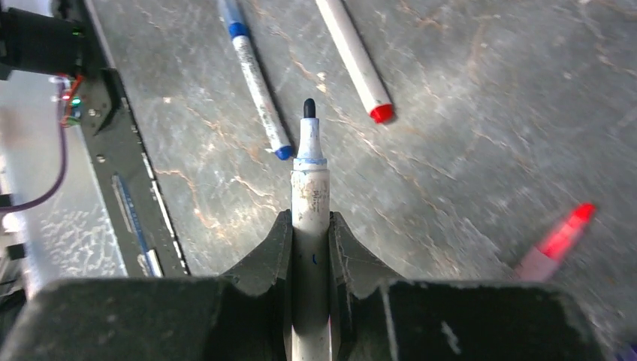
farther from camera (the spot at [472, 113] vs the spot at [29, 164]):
the spot at [29, 164]
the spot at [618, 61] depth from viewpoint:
123 mm
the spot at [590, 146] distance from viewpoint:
130 mm
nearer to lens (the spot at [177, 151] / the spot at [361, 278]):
the spot at [361, 278]
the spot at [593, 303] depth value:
134 mm
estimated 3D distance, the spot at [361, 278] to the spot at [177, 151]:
269 mm
